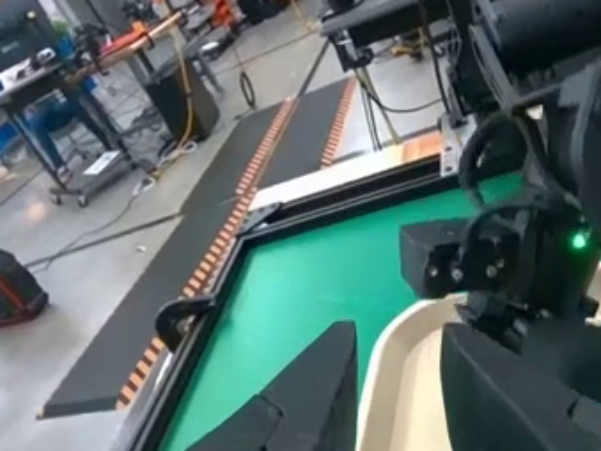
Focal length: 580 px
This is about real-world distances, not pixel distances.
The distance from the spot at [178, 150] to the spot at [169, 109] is 0.40 m.
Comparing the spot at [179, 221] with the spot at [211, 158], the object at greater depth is the spot at [211, 158].
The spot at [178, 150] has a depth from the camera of 5.49 m.
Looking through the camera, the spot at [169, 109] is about 5.53 m away.
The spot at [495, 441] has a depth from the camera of 0.08 m.
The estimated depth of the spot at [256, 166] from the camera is 4.24 m.
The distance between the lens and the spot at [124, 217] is 4.61 m.
